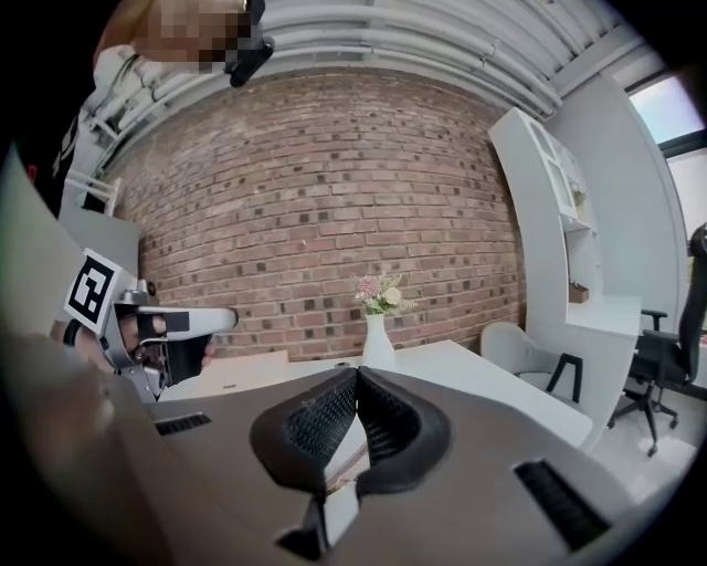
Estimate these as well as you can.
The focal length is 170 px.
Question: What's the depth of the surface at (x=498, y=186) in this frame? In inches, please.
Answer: 30 inches

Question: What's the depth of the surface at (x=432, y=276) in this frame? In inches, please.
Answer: 28 inches

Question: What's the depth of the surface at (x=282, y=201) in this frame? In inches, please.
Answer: 26 inches

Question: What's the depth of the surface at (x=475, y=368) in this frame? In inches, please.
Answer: 17 inches

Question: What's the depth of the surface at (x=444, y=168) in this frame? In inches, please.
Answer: 28 inches

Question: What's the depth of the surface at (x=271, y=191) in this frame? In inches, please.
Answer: 25 inches

